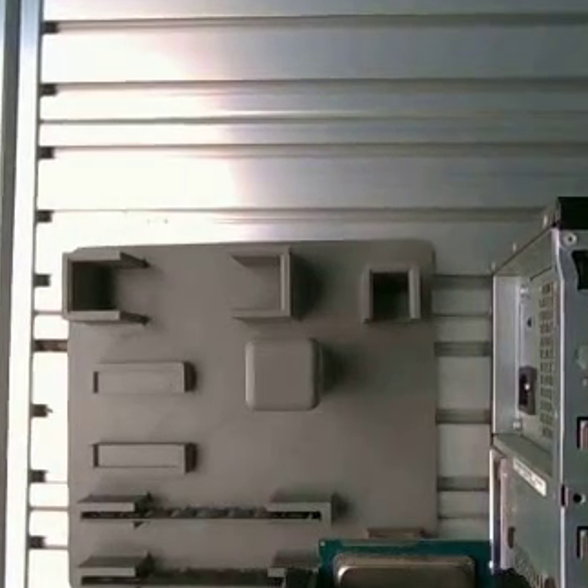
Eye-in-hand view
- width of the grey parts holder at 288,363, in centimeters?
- ~21.7 centimeters
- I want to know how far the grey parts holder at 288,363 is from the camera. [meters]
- ~0.284 meters
